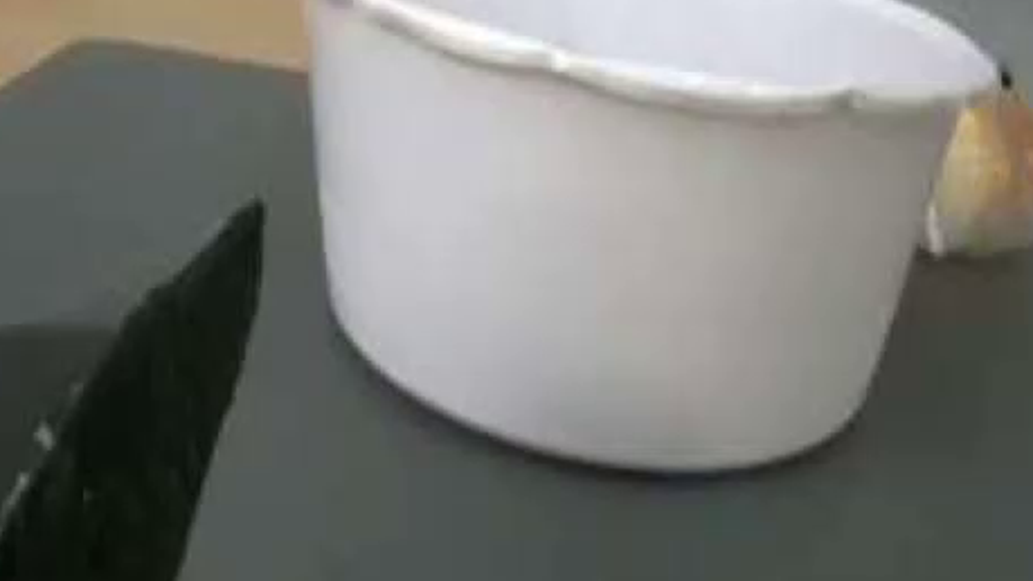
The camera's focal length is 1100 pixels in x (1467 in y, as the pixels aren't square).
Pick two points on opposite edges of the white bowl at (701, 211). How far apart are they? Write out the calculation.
True span ≈ 17.0 cm
Edges: (316, 142), (910, 249)
Apparent span = √((910 − 316)² + (249 − 142)²) = 604 px
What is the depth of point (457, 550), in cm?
26.7
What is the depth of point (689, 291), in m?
0.275
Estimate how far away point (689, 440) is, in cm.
29.6
